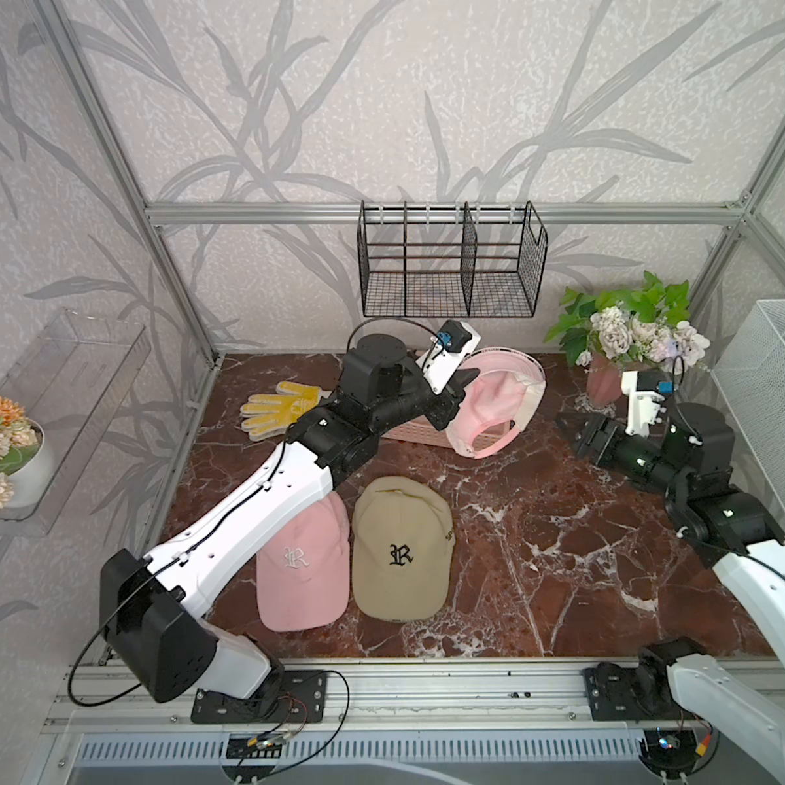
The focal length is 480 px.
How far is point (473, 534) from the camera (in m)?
0.925
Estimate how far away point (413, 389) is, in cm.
60.5
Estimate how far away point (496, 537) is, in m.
0.922
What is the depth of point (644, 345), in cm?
85.6
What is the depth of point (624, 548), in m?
0.911
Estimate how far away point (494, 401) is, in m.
0.852
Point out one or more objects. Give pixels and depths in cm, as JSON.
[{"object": "beige baseball cap", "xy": [402, 532], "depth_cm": 83.0}, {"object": "artificial flower bouquet green leaves", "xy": [649, 322], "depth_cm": 87.0}]
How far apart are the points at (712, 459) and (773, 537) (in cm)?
9.3
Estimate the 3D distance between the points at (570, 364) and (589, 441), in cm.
29.7
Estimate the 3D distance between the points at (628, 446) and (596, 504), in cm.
37.1
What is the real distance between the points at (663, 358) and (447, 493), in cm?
48.2
